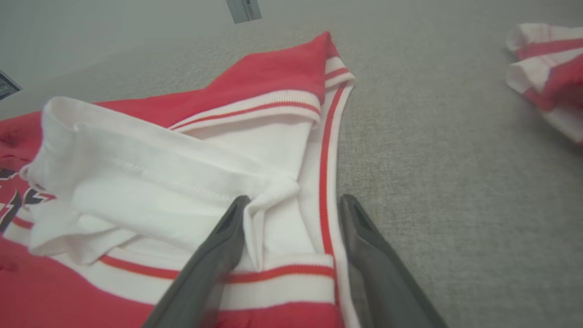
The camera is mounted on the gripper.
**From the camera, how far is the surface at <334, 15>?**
20.4 centimeters

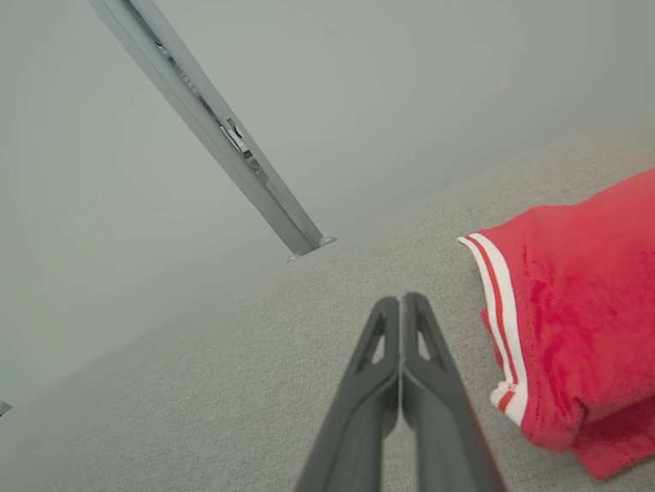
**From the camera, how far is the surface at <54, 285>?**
95.4 centimeters

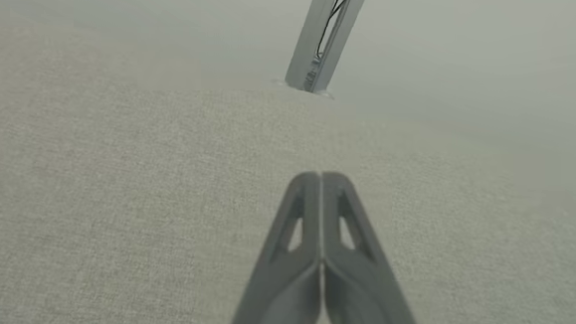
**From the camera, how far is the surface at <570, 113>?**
79.2 centimeters

